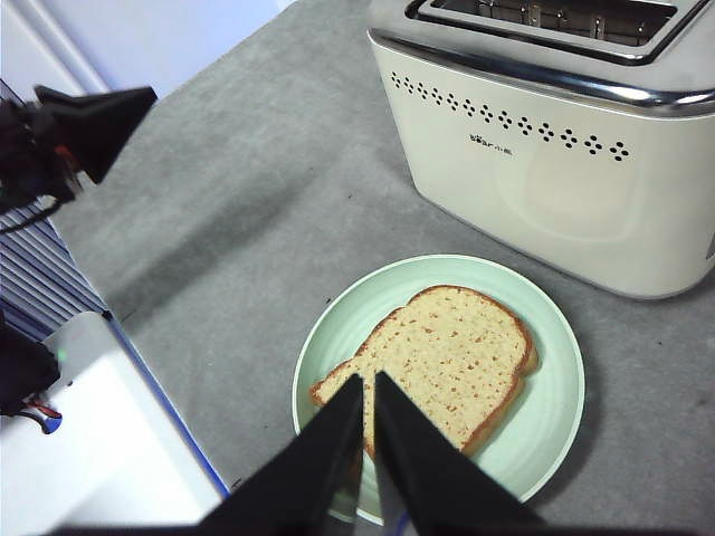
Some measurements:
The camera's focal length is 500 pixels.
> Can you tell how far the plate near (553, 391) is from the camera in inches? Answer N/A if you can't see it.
Around 13.2 inches.
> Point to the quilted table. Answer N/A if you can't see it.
N/A
